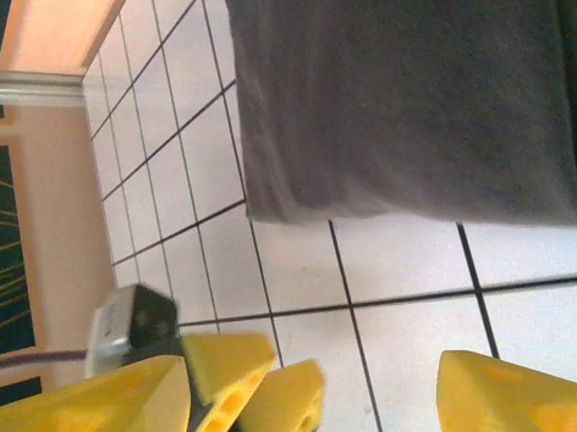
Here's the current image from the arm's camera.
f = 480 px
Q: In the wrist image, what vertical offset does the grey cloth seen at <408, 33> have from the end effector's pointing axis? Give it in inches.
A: up 1.6 inches
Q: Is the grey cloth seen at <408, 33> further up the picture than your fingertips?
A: yes
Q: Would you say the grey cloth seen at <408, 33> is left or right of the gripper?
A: right
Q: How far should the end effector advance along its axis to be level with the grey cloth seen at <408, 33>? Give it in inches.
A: 6.8 inches
